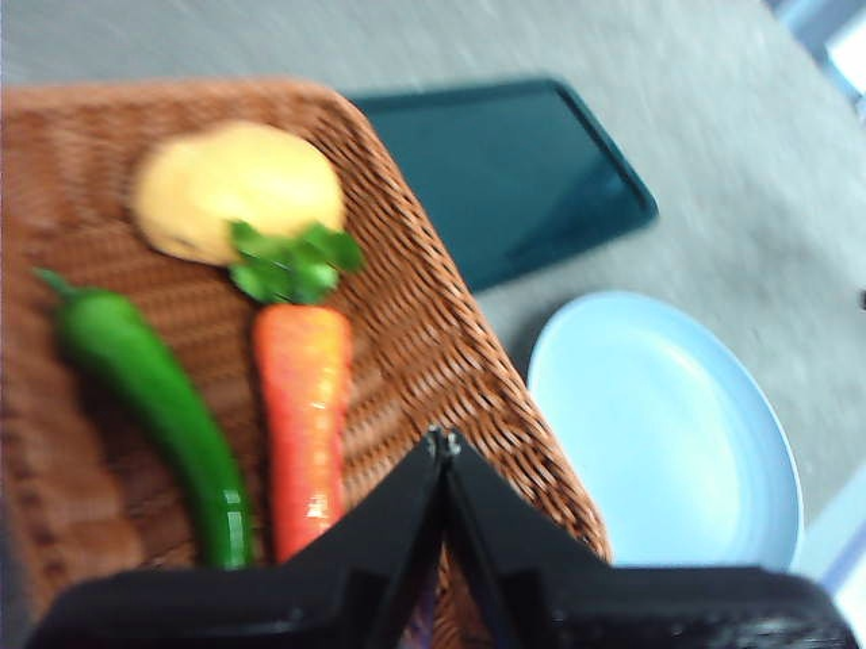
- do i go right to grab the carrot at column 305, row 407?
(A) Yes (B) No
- B
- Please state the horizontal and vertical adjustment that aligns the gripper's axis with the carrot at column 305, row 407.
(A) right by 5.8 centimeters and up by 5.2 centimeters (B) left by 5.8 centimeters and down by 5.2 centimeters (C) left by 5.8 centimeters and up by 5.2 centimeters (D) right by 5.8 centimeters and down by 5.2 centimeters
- B
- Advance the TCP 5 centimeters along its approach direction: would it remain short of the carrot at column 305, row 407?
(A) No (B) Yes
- B
